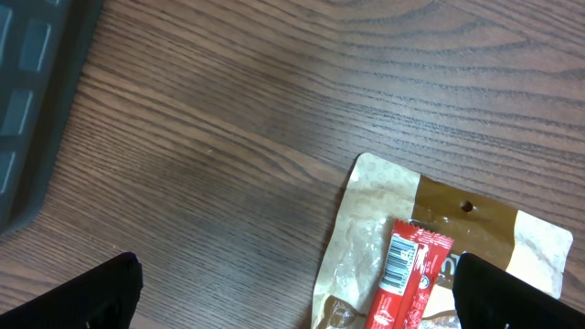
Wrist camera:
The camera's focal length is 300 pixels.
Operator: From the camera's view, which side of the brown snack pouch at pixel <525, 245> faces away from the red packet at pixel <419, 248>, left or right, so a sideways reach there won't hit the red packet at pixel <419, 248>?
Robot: right
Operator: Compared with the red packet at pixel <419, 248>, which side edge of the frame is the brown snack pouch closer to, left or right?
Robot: right
